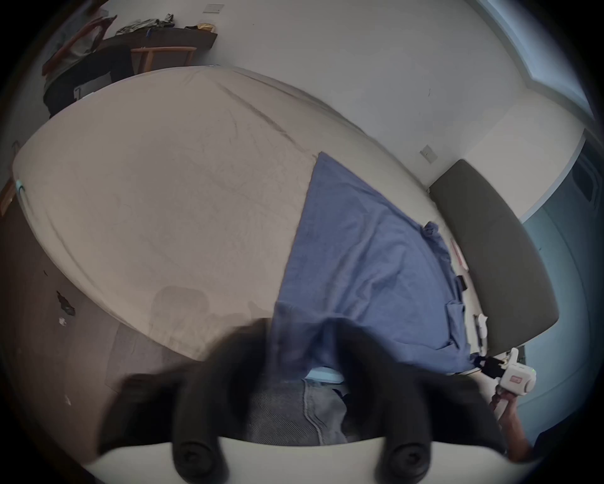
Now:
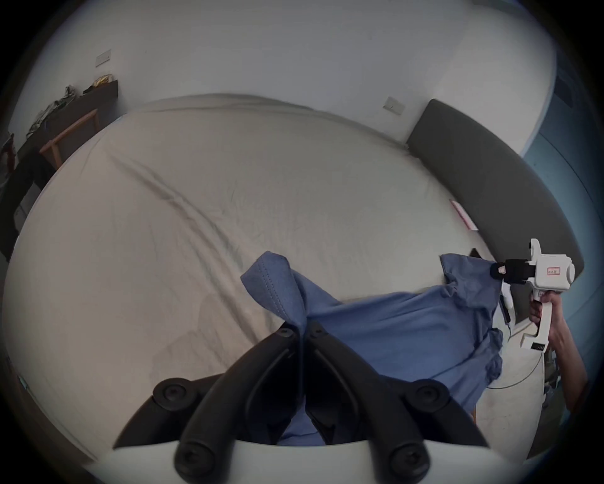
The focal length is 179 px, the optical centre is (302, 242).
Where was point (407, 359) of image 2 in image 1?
[411, 277]
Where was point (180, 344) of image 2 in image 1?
[286, 190]
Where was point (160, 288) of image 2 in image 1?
[277, 162]
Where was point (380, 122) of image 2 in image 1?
[413, 163]
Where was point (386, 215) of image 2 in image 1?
[403, 210]
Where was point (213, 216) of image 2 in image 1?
[310, 152]
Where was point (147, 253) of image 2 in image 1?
[267, 145]
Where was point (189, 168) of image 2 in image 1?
[290, 124]
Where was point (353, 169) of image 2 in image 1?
[387, 179]
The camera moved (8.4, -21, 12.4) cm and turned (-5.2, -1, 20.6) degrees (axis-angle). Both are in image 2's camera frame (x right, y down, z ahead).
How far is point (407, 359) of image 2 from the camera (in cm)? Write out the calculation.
Match in image 1: (411, 277)
Lens distortion: too large to triangulate
Estimated depth ≈ 19.4 cm
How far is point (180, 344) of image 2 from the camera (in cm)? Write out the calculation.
Match in image 1: (286, 190)
Lens distortion: too large to triangulate
Estimated depth ≈ 14.9 cm
